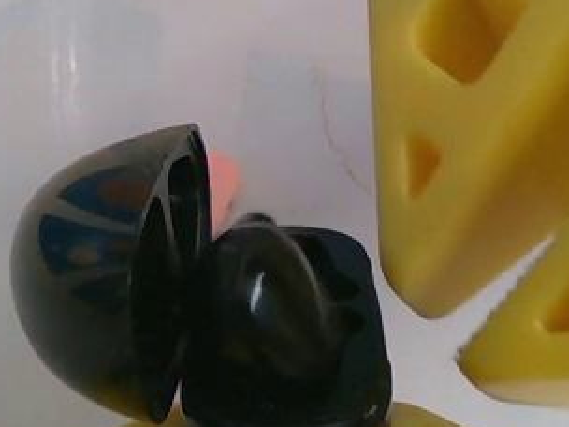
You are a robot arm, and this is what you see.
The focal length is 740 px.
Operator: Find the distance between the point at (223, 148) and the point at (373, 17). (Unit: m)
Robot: 0.308 m
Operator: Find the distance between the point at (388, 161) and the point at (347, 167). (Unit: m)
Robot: 0.313 m
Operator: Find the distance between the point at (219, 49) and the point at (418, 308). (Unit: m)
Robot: 0.426 m
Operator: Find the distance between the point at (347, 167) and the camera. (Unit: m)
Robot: 0.391 m
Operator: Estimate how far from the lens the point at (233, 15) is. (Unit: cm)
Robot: 53.2 cm
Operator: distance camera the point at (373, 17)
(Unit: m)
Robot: 0.082 m
